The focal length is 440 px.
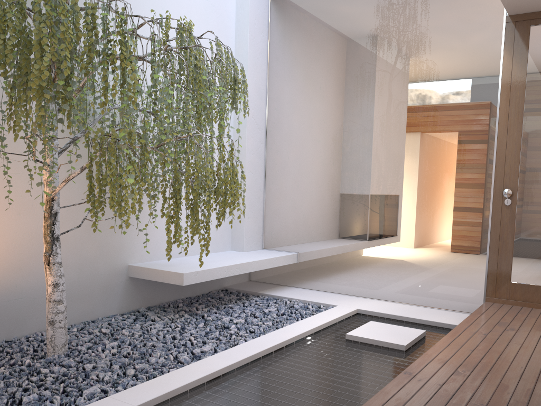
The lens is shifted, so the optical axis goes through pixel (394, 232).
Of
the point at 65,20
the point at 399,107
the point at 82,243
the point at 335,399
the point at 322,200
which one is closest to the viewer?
the point at 65,20

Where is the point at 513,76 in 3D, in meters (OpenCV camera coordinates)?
(0.98, -1.32, 3.77)

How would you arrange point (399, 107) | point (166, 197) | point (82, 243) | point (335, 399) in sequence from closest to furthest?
1. point (335, 399)
2. point (166, 197)
3. point (82, 243)
4. point (399, 107)

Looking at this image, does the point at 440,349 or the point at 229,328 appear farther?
the point at 229,328

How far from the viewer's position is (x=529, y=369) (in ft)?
8.07

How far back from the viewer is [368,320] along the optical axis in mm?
3939

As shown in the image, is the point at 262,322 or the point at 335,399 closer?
the point at 335,399

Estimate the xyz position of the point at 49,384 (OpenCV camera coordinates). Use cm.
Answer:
(-189, 83, 245)

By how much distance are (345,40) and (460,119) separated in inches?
58.6

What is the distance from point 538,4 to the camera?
11.5 ft

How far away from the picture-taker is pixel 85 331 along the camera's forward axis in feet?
10.9

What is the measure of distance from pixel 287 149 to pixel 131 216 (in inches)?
65.7

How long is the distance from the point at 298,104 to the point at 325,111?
1.20 ft

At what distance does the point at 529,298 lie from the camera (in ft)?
12.5

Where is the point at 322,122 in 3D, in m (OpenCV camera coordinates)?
(-0.79, -1.15, 4.63)

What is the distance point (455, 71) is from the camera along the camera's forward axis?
157 inches

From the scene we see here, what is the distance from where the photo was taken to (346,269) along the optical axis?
15.1ft

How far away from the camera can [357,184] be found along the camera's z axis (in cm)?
448

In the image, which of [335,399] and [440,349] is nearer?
[335,399]

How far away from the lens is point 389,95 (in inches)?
168

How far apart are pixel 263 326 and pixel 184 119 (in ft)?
5.57

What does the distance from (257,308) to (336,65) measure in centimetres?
251

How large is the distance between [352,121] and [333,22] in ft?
3.36
